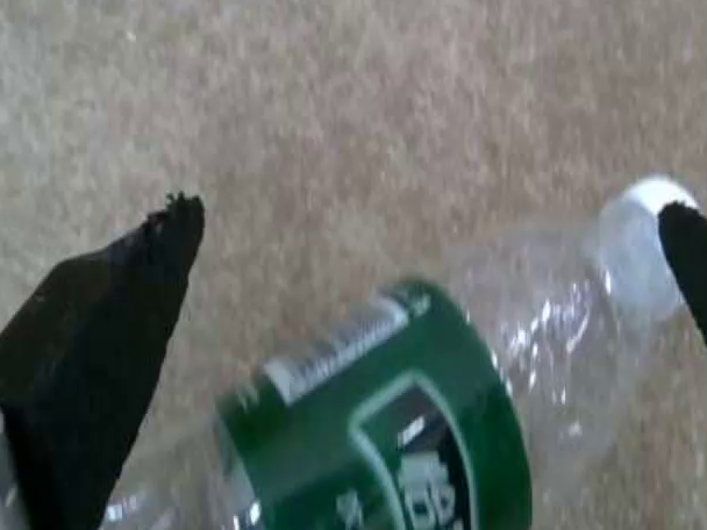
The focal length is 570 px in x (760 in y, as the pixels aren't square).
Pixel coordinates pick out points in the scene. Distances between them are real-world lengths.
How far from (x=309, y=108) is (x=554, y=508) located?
0.138 m

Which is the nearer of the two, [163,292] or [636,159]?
[163,292]

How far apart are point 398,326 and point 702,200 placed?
15.8cm

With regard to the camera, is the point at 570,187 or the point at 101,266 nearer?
the point at 101,266

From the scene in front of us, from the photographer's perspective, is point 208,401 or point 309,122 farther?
point 309,122

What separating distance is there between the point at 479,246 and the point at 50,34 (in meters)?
0.182

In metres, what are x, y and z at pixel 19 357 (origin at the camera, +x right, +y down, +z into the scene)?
(-0.044, 0.009, 0.078)

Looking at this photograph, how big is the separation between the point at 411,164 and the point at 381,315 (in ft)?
0.305

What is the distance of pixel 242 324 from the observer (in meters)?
0.190

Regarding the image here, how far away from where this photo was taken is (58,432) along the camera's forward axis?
0.076 meters

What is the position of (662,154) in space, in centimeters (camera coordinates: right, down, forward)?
(12.7, -3.4, 22.3)

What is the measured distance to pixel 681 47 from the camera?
24.6 centimetres

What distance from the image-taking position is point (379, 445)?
11.5 centimetres

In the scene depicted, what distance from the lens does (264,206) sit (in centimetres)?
20.7

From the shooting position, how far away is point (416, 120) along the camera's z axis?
224 millimetres

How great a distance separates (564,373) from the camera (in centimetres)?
18.8

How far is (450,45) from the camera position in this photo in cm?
23.9
